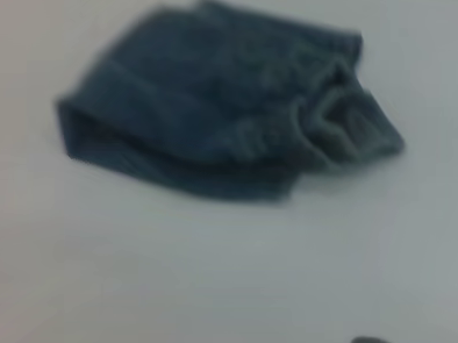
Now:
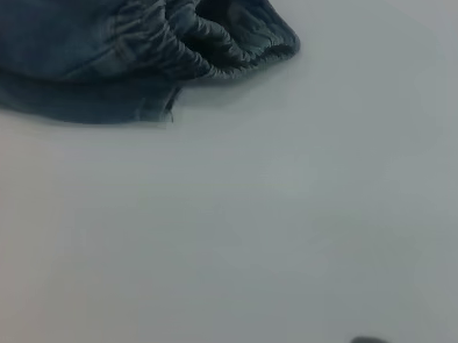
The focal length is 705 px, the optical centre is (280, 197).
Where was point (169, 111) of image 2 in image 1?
[288, 194]
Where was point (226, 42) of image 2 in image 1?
[342, 141]
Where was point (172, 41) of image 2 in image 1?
[298, 137]
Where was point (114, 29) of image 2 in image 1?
[252, 126]
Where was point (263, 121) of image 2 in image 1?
[368, 210]
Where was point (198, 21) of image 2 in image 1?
[321, 123]
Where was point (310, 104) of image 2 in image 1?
[411, 198]
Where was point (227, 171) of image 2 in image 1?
[334, 250]
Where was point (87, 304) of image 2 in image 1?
out of view
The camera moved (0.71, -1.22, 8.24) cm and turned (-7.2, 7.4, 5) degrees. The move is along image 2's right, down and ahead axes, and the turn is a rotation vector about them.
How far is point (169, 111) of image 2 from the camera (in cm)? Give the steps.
Same point in image 1: (288, 194)
Lens distortion: small
With the camera's turn undone = (288, 194) rotated by (7.2, -7.4, -5) degrees = (192, 108)
Shift in x = 192 − 169 = 23 px
Pixels from centre = 192 − 280 = -88 px
Depth = (focal length × move right − pixels from centre × move ahead) / shift = (705 × 0.71 − (-88) × 8.24) / 23 = (500.55 − (-725.12)) / 23 = 1225.67 / 23 = 53.3 cm
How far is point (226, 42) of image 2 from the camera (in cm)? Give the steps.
Same point in image 1: (342, 141)
Lens distortion: small
With the camera's turn undone = (342, 141) rotated by (7.2, -7.4, -5) degrees = (242, 49)
Shift in x = 242 − 226 = 16 px
Pixels from centre = 242 − 280 = -38 px
Depth = (focal length × move right − pixels from centre × move ahead) / shift = (705 × 0.71 − (-38) × 8.24) / 16 = (500.55 − (-313.12)) / 16 = 813.67 / 16 = 50.9 cm
